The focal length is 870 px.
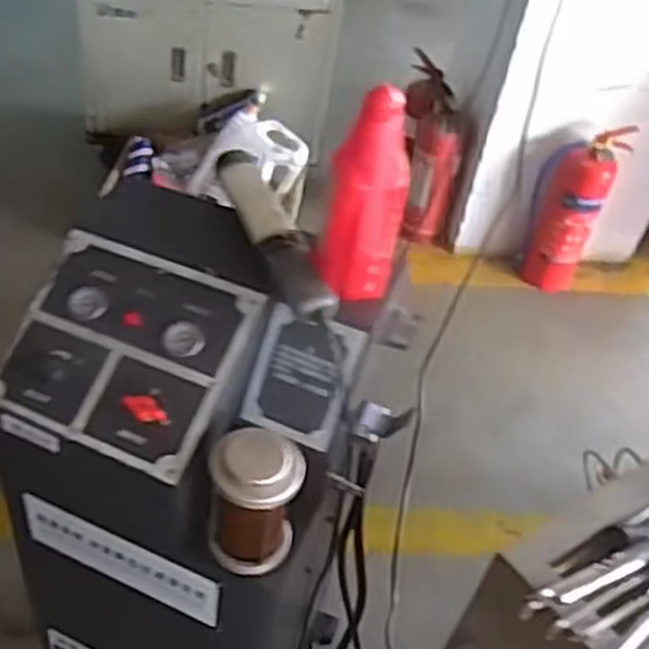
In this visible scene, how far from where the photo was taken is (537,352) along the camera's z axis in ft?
8.112

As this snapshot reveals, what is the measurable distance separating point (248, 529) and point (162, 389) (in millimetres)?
191

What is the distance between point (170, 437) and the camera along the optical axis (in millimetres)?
985

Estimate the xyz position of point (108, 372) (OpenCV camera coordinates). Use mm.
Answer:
(-263, 58, 1027)

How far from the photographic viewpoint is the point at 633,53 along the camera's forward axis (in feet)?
7.799

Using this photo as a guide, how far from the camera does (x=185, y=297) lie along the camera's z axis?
1.063 metres

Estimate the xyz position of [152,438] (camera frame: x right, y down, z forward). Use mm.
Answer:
(-200, 131, 983)

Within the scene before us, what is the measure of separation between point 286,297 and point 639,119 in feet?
5.933

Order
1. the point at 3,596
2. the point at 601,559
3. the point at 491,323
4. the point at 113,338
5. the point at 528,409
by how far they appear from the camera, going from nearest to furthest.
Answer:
the point at 601,559, the point at 113,338, the point at 3,596, the point at 528,409, the point at 491,323

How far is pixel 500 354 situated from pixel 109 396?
159.5cm

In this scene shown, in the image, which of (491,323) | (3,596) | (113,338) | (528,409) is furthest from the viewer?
(491,323)

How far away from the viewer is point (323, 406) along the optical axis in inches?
42.00

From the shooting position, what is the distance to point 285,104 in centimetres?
263.0

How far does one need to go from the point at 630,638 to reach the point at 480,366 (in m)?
1.565

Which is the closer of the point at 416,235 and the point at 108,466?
the point at 108,466

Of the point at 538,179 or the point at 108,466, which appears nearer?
the point at 108,466

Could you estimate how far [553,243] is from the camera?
2630mm

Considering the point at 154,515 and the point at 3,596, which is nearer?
the point at 154,515

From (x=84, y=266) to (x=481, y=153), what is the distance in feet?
5.389

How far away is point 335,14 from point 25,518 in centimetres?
175.1

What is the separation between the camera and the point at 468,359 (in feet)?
7.949

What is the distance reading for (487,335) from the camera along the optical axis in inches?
98.25

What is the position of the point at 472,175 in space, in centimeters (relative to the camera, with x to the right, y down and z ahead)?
(39.6, -41.5, 254.8)
